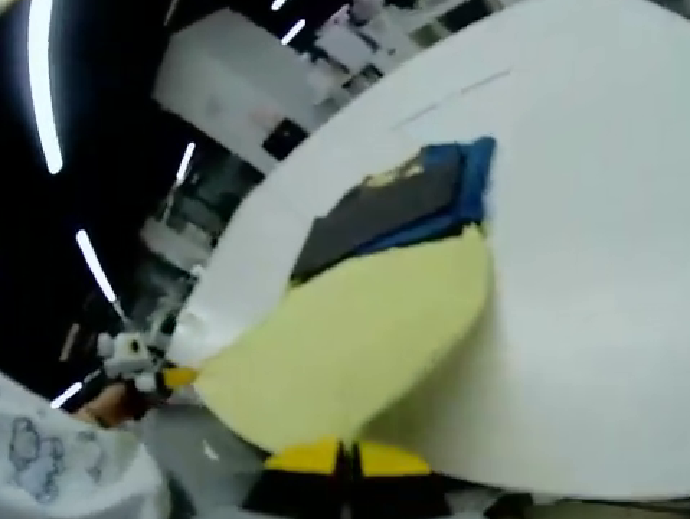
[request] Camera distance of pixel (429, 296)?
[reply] About 23.8 centimetres.
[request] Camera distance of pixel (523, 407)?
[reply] About 15.1 centimetres.
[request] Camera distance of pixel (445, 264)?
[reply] About 25.0 centimetres.
